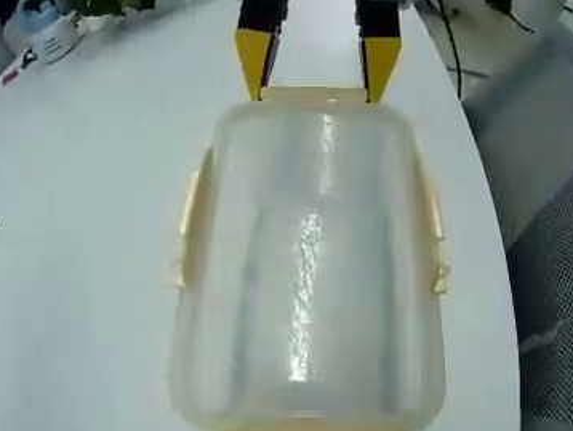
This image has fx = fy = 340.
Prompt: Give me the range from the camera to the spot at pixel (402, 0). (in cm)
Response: 15.7 centimetres.

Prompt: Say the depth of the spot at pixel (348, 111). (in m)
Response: 0.189 metres.

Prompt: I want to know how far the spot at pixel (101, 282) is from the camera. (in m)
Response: 0.272 metres.

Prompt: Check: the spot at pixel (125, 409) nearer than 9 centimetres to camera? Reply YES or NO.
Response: NO.

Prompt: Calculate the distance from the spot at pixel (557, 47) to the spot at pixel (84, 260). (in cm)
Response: 52.7 centimetres.

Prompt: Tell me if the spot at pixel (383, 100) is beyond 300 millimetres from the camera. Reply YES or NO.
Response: YES.

